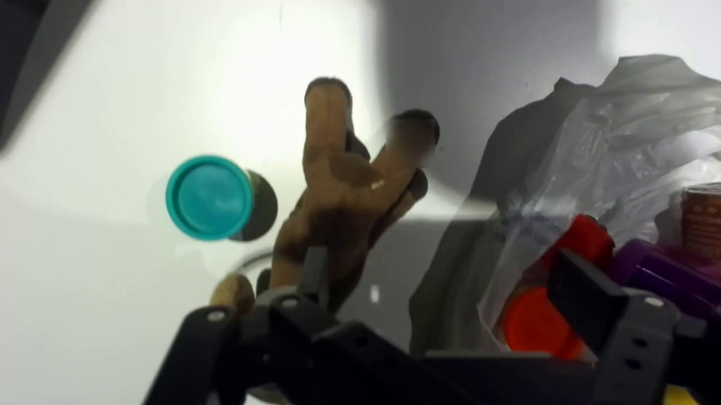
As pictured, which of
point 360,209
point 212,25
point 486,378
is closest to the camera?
point 486,378

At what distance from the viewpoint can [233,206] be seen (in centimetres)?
25.0

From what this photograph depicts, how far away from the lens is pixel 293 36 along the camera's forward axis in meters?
0.291

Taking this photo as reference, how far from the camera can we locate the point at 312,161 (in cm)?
23.5

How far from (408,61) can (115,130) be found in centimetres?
21.6

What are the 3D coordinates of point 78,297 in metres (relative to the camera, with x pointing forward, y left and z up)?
(0.309, 0.211, -0.069)

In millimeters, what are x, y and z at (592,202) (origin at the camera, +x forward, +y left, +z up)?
(286, -160, 2)

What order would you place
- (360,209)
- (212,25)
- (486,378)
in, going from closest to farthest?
(486,378)
(360,209)
(212,25)

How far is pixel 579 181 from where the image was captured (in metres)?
0.265

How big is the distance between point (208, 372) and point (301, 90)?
23.9 centimetres

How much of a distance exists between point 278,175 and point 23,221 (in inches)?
7.44

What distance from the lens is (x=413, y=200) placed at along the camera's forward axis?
0.295 meters

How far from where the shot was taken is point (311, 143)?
239mm

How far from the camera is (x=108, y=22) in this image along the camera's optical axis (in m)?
0.288

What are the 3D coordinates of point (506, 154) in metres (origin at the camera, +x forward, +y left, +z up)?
(0.304, -0.106, 0.037)

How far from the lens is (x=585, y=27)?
0.295 metres

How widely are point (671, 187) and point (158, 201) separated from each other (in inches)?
14.62

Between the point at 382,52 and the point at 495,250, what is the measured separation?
161 mm

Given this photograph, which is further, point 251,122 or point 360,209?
point 251,122

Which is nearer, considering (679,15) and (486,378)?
(486,378)

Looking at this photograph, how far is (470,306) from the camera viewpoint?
290 mm

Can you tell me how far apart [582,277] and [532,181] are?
0.504 ft

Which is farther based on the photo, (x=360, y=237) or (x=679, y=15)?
(x=679, y=15)
